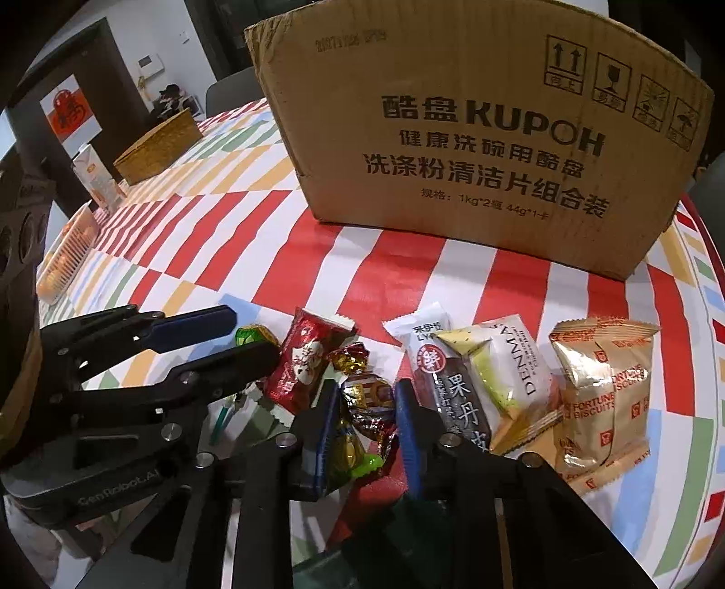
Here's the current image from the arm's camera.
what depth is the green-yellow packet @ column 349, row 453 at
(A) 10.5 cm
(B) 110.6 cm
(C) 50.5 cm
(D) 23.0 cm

A

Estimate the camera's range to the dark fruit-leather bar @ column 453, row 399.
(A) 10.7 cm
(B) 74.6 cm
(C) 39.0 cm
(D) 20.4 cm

A

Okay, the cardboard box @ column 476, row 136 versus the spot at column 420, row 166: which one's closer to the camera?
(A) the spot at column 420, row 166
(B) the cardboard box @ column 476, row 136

B

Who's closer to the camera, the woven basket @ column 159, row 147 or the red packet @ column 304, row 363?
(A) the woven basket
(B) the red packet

B

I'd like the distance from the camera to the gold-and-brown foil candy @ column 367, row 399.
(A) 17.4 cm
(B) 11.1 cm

B

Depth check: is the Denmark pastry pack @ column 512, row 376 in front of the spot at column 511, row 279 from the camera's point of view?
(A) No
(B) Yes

B

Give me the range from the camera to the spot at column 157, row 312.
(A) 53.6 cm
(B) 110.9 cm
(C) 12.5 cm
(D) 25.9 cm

C

